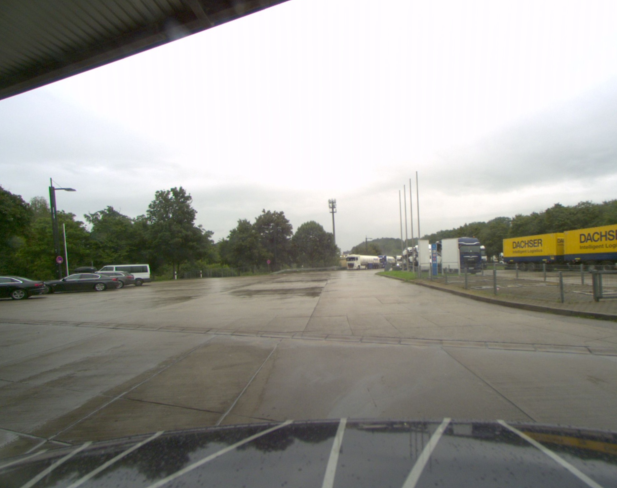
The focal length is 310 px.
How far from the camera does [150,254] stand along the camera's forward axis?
143 feet

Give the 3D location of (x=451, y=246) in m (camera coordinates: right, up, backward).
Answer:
(11.29, -0.17, -22.91)

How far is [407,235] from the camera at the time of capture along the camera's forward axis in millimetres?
33045

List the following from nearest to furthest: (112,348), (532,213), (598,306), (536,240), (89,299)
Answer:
1. (112,348)
2. (598,306)
3. (89,299)
4. (536,240)
5. (532,213)

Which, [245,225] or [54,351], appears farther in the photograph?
[245,225]

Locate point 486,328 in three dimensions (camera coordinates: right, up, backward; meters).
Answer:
(4.27, -2.01, -6.75)

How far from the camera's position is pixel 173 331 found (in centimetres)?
820

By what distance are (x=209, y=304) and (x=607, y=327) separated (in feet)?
44.8

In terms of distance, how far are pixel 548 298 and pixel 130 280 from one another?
29167mm

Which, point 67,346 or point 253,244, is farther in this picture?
point 253,244

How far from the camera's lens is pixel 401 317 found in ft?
28.4

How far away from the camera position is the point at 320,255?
6394 centimetres

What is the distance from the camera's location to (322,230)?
6605 centimetres

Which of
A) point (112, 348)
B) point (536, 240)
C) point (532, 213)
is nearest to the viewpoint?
point (112, 348)

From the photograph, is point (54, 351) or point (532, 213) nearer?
point (54, 351)

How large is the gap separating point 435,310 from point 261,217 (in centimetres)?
5646

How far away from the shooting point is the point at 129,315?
11617 millimetres

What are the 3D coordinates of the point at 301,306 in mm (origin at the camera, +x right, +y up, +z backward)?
(-231, -2404, -11652)

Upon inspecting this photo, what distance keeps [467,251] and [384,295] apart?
18.5 m

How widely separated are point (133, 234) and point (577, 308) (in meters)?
49.1

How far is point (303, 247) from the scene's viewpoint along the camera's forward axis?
66266 mm

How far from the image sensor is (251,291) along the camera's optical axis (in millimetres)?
19156

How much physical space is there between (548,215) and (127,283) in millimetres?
59707
